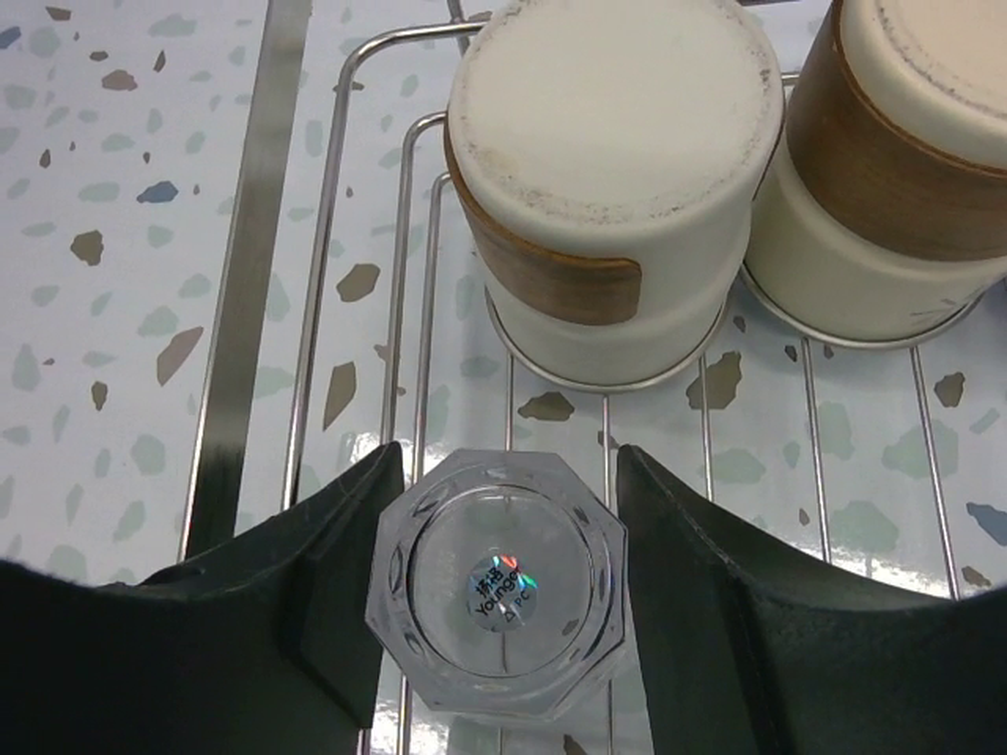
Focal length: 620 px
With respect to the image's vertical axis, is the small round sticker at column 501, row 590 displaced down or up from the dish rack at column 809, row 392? Down.
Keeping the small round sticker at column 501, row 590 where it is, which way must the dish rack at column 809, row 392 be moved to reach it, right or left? Left.
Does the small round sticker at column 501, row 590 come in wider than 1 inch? No.
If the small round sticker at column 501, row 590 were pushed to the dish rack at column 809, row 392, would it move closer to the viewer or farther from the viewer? Farther.
